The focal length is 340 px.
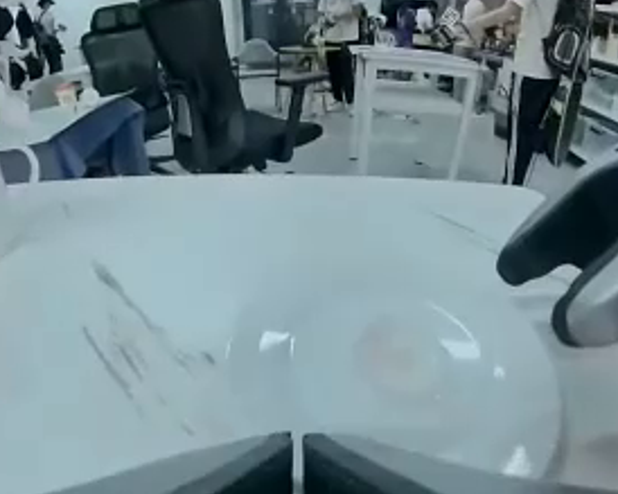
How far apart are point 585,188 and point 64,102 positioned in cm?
169.7

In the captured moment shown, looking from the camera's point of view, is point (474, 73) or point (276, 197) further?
point (474, 73)

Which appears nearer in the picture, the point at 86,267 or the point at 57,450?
the point at 57,450

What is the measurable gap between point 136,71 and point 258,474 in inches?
98.58

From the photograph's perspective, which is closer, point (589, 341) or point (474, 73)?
point (589, 341)

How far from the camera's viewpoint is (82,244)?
0.791 feet

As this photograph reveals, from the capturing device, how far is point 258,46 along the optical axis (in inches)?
139.97

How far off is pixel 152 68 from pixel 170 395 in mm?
2410

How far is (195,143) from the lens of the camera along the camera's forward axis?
49.96 inches

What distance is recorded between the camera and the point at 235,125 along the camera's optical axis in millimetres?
1233

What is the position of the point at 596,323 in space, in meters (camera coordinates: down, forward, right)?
(0.028, 0.109, 0.112)

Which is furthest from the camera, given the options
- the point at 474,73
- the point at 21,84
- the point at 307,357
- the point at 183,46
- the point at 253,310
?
the point at 21,84

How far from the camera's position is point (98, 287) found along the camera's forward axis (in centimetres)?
20.2

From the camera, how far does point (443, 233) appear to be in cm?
26.0

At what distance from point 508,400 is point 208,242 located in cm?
21.4

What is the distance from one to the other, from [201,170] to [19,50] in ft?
8.371

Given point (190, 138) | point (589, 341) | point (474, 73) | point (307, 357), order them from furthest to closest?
1. point (474, 73)
2. point (190, 138)
3. point (307, 357)
4. point (589, 341)

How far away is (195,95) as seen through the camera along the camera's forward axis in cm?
118.6

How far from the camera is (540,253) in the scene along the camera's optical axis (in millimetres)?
184

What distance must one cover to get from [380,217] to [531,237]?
0.120 m

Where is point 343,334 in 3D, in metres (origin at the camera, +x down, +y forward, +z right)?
(0.047, 0.176, 0.019)

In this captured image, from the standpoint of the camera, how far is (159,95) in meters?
2.035

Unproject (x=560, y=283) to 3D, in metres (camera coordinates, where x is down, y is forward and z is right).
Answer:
(0.023, 0.210, 0.178)
